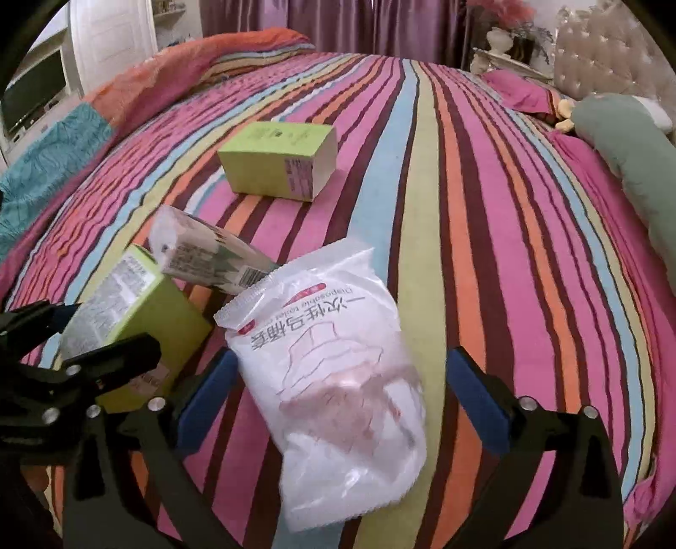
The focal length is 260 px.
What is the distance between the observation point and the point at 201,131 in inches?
12.19

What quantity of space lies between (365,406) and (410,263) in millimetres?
109

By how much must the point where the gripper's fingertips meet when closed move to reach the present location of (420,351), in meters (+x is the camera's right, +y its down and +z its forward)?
(0.042, 0.006, 0.007)

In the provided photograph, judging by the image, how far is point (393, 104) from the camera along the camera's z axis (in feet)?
1.164

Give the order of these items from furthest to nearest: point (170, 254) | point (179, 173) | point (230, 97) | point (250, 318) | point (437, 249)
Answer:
point (230, 97), point (179, 173), point (437, 249), point (250, 318), point (170, 254)

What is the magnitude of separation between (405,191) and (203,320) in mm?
187

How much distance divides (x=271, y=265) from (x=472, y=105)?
1.802ft

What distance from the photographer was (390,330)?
10.5 cm

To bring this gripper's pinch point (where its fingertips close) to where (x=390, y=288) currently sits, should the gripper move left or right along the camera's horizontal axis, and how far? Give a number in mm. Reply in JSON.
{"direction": "right", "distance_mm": 28}

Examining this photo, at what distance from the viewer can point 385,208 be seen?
0.201 meters

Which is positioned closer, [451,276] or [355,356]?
[355,356]

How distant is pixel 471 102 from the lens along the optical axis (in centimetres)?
42.6

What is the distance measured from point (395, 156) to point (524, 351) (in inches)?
8.66

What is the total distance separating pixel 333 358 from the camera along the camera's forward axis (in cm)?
9.5

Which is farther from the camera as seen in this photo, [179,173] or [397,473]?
[179,173]

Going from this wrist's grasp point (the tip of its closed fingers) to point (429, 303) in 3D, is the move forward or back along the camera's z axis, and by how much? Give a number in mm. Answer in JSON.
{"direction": "forward", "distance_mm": 24}

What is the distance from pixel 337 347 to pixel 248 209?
0.501ft

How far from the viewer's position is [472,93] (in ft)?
1.649

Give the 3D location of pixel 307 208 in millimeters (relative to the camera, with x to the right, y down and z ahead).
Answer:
(-29, -54, 200)

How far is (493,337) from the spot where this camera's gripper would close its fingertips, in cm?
9.3

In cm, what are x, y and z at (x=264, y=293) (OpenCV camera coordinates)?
(-3.8, 0.8, 12.0)

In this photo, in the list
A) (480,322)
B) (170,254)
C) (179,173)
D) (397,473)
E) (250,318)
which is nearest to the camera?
(397,473)

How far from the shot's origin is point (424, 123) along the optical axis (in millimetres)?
311

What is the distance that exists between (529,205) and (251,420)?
1.013 ft

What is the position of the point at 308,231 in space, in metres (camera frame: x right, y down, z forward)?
(-0.026, -0.033, 0.186)

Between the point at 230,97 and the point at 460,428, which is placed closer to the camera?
the point at 460,428

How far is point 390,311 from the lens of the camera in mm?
113
